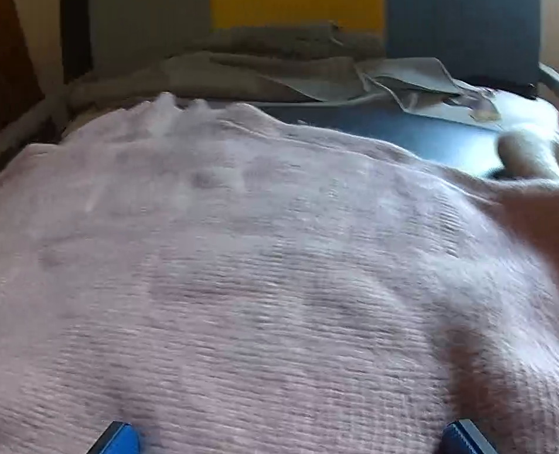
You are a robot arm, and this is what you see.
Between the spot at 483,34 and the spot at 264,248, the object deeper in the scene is the spot at 483,34.
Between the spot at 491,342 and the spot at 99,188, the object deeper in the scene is the spot at 99,188.
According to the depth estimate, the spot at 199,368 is 0.120 meters from the camera.
